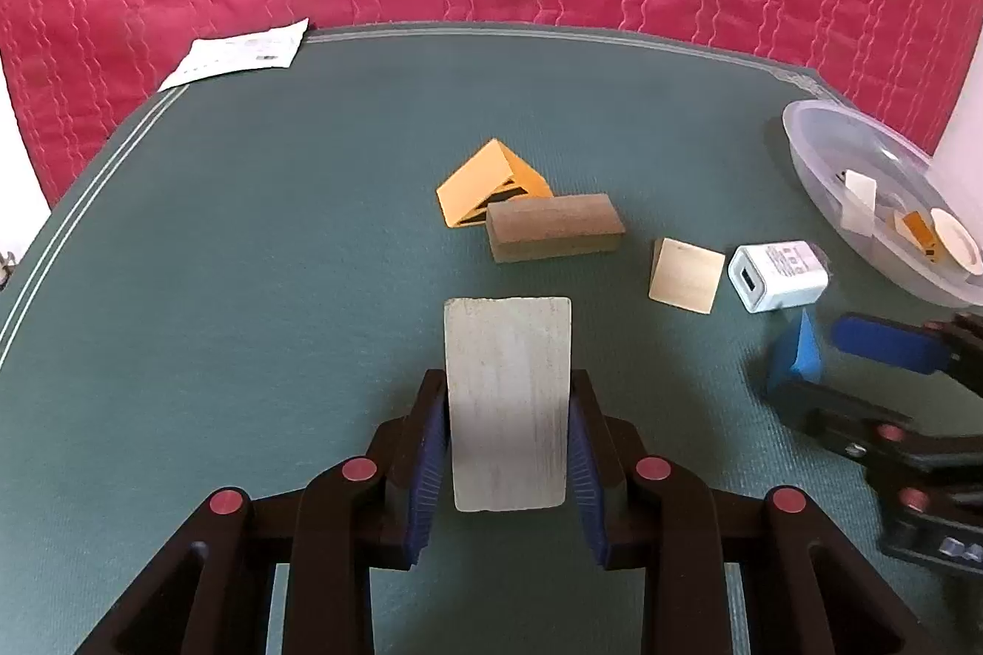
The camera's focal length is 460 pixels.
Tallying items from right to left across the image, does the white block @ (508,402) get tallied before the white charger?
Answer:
no
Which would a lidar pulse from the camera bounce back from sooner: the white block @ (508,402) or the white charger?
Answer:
the white block
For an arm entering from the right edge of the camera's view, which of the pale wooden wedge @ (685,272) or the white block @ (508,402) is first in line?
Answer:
the pale wooden wedge
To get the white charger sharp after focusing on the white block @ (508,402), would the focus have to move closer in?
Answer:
no
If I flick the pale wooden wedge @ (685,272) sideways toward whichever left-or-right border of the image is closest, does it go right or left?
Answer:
right
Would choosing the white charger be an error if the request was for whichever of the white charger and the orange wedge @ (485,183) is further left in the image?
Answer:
yes
